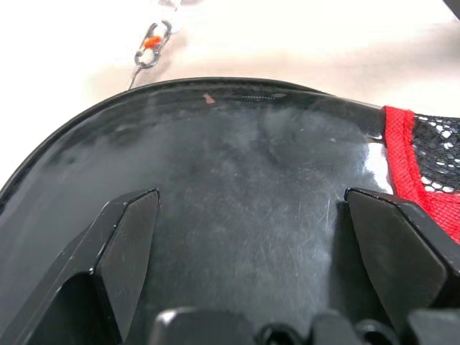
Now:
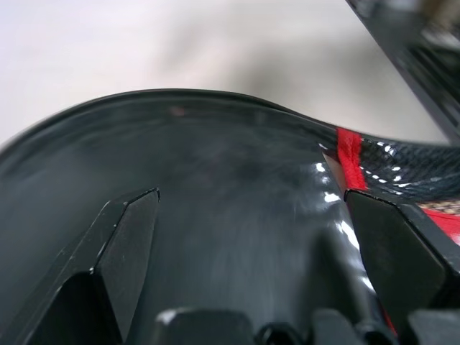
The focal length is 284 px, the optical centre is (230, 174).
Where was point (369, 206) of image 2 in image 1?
on the gripper
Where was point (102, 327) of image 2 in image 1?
on the gripper
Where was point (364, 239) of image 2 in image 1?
on the gripper
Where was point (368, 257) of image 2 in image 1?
on the gripper
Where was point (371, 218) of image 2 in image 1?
on the gripper
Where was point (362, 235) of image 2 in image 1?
on the gripper
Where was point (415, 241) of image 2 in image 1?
on the gripper
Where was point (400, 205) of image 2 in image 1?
on the gripper
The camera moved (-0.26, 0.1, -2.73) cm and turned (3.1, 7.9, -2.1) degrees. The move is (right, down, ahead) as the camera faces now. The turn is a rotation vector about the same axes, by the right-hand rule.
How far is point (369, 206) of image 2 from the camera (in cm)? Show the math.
In image 1: it moves with the camera, so can't triangulate
Depth by eye ≈ 8.7 cm
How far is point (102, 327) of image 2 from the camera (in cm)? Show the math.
In image 1: it moves with the camera, so can't triangulate
Depth by eye ≈ 6.4 cm
